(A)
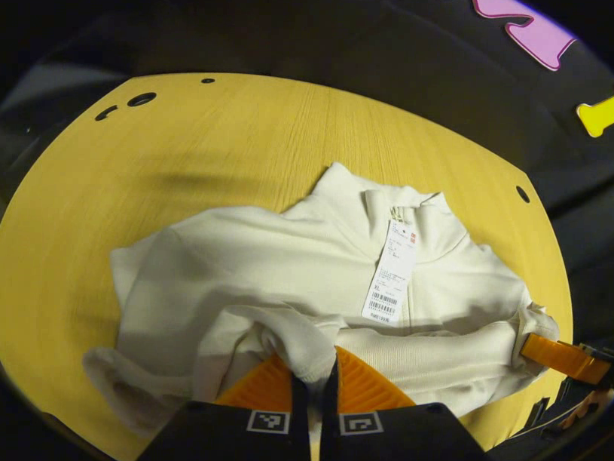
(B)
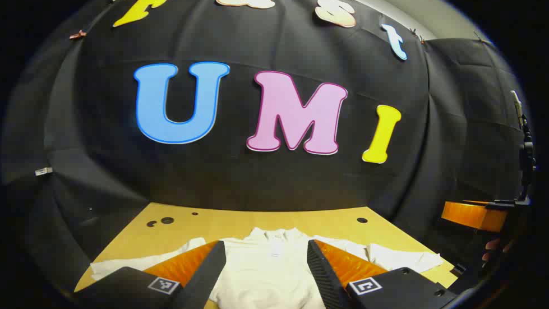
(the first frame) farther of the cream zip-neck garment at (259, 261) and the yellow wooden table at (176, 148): The yellow wooden table
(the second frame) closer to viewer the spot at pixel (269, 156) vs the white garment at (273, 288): The white garment at (273, 288)
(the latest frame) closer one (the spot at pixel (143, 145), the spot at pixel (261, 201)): The spot at pixel (143, 145)
